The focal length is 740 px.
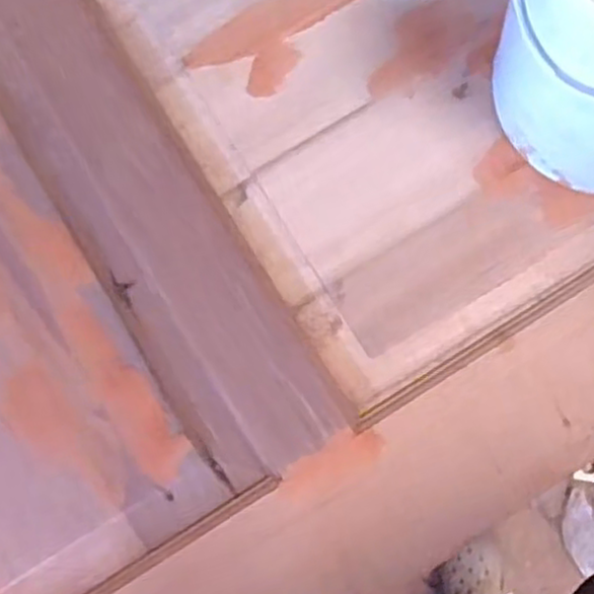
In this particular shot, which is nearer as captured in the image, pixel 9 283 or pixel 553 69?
pixel 553 69

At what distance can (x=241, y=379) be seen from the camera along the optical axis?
513 mm

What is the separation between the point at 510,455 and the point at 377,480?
0.091 m

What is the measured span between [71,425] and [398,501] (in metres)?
0.228

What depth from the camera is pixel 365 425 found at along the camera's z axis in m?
0.492

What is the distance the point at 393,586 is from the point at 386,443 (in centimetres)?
9.3

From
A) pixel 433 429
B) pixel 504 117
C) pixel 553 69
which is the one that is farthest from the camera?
pixel 504 117

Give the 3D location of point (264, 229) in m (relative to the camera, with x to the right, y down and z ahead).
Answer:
(-0.021, -0.048, 0.550)

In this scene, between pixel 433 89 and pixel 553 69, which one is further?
pixel 433 89

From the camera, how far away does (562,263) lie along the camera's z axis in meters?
0.512

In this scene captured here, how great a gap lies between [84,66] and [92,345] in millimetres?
214

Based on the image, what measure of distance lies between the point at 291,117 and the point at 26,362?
25.7cm

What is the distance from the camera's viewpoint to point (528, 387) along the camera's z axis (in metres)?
0.481

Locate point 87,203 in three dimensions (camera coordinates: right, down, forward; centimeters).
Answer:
(-14.8, -6.6, 56.8)

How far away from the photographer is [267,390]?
0.507 metres

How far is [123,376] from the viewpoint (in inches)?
20.89

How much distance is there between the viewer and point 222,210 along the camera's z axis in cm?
55.6

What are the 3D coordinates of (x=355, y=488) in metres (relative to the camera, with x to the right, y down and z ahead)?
(0.040, 0.128, 0.485)

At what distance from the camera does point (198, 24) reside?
59.5cm

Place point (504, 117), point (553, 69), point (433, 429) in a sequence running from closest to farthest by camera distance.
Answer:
point (553, 69) < point (433, 429) < point (504, 117)

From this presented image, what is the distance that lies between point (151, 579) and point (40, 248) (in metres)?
0.246

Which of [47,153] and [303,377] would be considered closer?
[303,377]

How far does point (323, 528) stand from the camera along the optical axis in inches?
18.98
